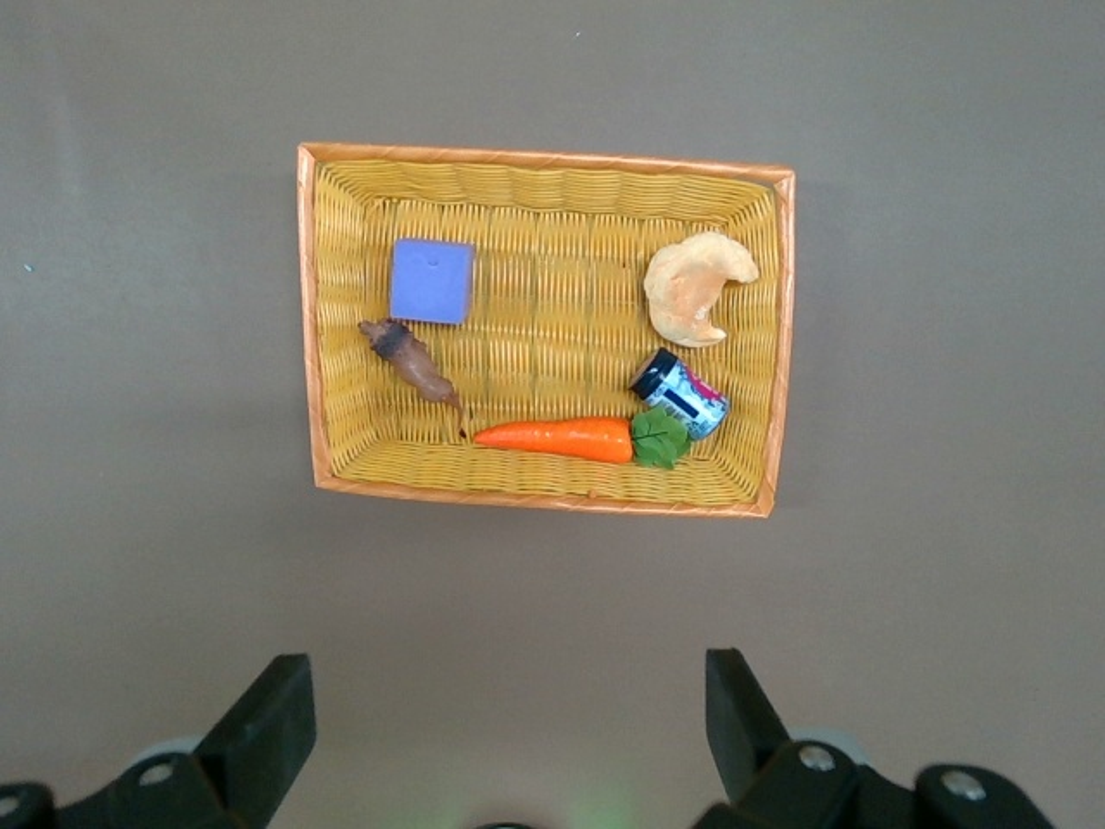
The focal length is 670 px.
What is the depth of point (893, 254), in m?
0.587
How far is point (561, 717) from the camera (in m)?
0.666
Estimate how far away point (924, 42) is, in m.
0.558
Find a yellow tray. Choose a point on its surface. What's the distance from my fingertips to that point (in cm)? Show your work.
Where the fingertips would meet: pixel (512, 660), depth: about 16.4 cm
Yellow tray: pixel (330, 311), depth: about 56.1 cm
Forward = object depth - fingertip depth = 56.1 - 16.4 = 39.7 cm
Right of the fingertips: about -17.9 cm
Down from the fingertips: about -14.9 cm
Total distance = sqrt(forward^2 + right^2 + down^2) = sqrt(39.7^2 + (-17.9)^2 + (-14.9)^2) = 46.0 cm
